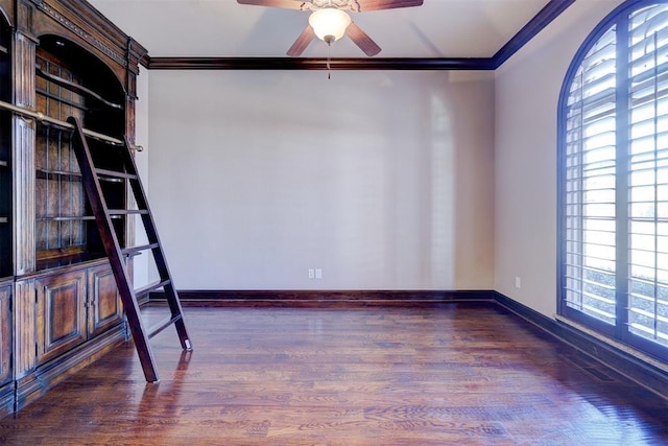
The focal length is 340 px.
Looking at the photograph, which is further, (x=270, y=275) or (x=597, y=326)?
(x=270, y=275)

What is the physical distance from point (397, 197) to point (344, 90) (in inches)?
58.5

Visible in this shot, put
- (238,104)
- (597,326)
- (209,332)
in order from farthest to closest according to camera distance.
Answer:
(238,104) > (209,332) > (597,326)

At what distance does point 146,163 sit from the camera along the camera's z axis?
418 cm

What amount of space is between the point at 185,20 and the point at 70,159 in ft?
5.61

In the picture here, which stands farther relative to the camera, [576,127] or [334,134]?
[334,134]

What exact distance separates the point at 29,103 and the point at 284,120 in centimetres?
248

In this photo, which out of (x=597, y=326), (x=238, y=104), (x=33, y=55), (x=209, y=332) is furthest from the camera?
(x=238, y=104)

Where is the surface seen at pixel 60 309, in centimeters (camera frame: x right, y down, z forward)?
(-197, 62, 244)

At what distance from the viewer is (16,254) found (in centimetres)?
211

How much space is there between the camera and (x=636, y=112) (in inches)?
91.4

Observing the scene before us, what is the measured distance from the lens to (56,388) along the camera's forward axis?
231 centimetres

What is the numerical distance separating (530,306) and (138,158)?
4.73m

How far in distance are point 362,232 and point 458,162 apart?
1492 mm

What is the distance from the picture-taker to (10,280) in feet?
6.75

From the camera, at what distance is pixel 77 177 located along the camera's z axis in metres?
3.12

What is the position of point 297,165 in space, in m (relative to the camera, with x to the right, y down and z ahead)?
(-0.45, -0.72, 4.23)

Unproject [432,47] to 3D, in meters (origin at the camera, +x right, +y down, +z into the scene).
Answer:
(1.13, -2.00, 3.88)

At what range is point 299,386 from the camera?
230cm

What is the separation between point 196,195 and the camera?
4.23 metres

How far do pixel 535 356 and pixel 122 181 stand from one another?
13.4ft

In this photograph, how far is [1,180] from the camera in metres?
2.12

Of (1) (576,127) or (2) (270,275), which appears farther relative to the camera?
(2) (270,275)
